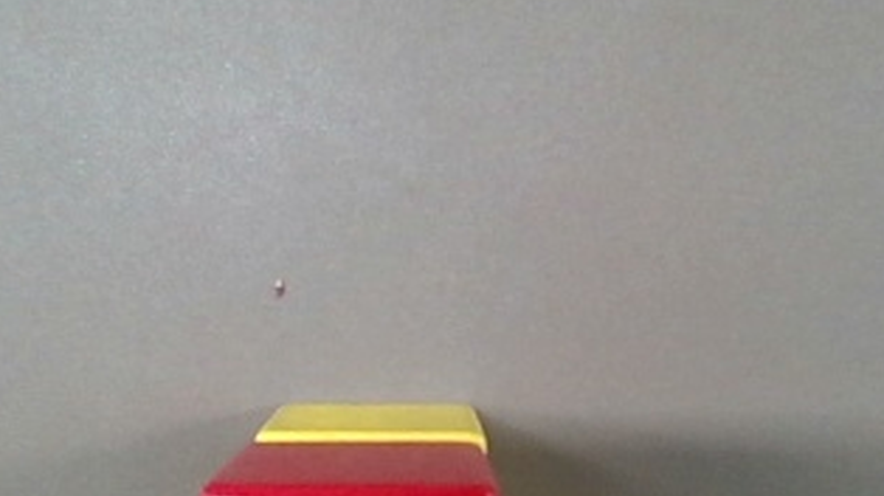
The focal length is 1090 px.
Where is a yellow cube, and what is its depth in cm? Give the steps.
Location: (297, 421)
Opposite edges: (272, 419), (480, 427)
Apparent size = √((480 − 272)² + (427 − 419)²) = 208 px
True size ≈ 4.9 cm
Distance = focal length × true size ÷ apparent size = 1090 × 4.9 ÷ 208 = 25.7 cm
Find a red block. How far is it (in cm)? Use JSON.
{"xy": [370, 486], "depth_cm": 18.1}
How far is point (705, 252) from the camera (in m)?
0.27
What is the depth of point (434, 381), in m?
0.28
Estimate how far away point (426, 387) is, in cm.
27.5
